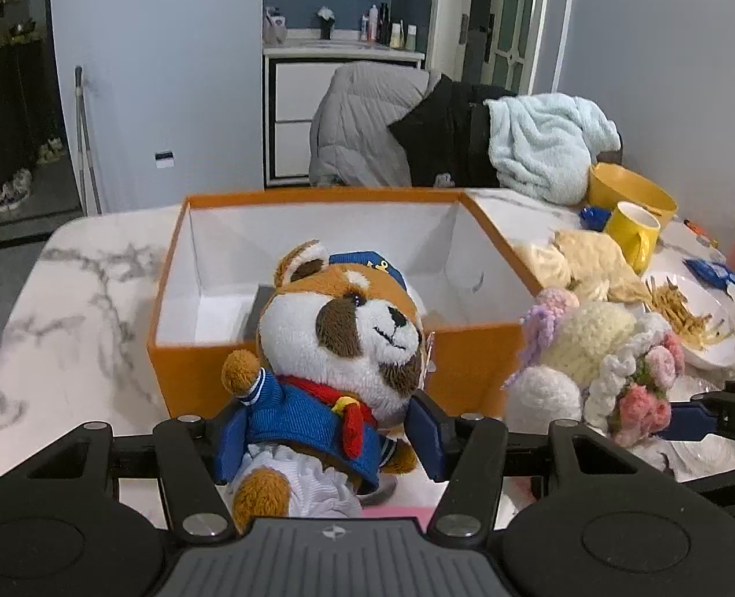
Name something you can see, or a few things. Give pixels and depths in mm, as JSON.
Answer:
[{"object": "sailor-suited plush", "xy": [333, 349], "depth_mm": 126}]

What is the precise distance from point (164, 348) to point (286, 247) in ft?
0.684

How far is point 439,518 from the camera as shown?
64mm

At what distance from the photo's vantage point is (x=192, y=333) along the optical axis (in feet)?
1.185

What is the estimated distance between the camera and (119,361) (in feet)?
1.097

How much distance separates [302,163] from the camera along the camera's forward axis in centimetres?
177.5

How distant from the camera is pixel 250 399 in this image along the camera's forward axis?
0.378 feet

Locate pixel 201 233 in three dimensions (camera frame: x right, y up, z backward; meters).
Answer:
(-0.151, 0.060, -0.374)

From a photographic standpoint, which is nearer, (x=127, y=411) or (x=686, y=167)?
(x=127, y=411)

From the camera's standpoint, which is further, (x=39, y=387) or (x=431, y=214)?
(x=431, y=214)

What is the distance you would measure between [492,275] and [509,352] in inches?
4.27

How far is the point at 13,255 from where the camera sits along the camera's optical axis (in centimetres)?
133.7

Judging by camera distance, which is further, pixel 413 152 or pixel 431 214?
pixel 413 152

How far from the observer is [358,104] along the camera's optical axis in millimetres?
869

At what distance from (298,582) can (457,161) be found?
87.6cm

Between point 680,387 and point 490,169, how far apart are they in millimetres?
528

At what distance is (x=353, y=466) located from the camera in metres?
0.112

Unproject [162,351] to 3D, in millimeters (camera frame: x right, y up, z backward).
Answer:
(-110, -28, -215)
